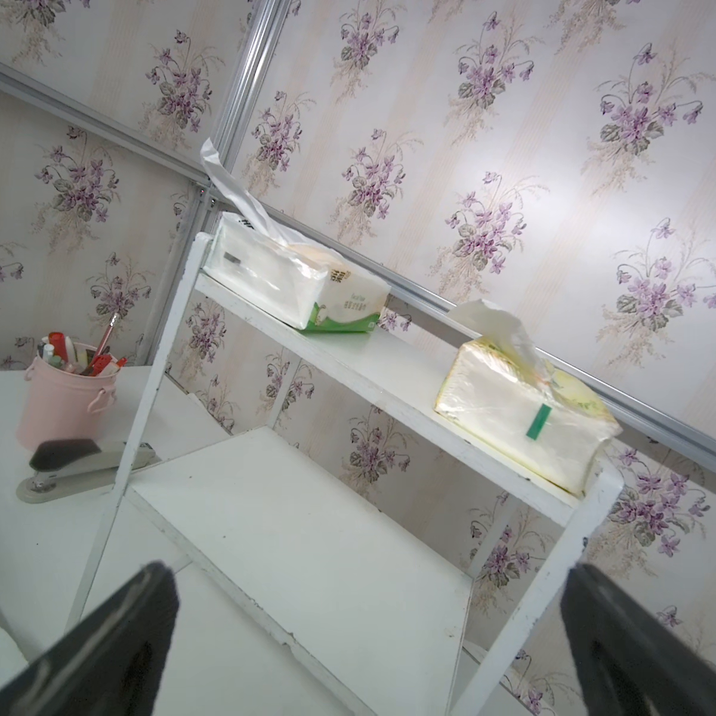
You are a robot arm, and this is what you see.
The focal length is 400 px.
Query: Please tell me the depth of the pale yellow tissue pack seen at column 515, row 401 as seen from the camera. No need to be exact. Use a full sentence.
Result: The camera depth at the pale yellow tissue pack seen at column 515, row 401 is 23 centimetres.
Query: Relative to the hand, does the pale yellow tissue pack seen at column 515, row 401 fall on the left or right? Use a full sentence.
Result: The side of the gripper that the pale yellow tissue pack seen at column 515, row 401 is on is the right.
